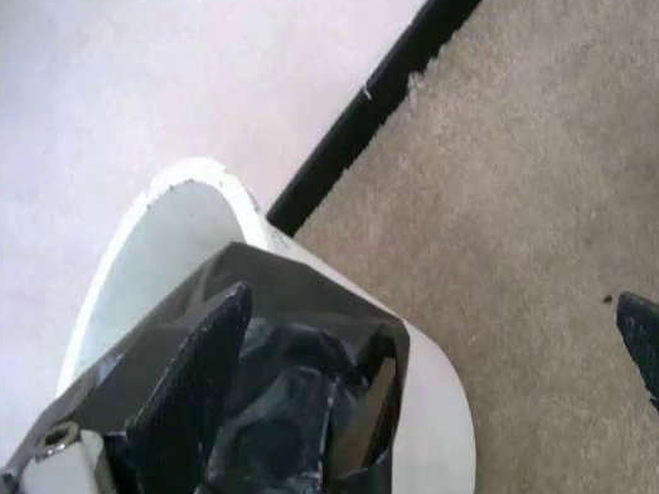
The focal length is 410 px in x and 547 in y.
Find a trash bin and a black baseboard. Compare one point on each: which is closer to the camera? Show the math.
Trash bin: at (195, 208), depth ≈ 28.2 cm
Black baseboard: at (440, 20), depth ≈ 48.0 cm
Depths: 28.2 < 48.0
Closer to the camera: trash bin
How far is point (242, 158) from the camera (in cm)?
51.0
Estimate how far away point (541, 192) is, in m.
0.393
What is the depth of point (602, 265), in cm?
34.8
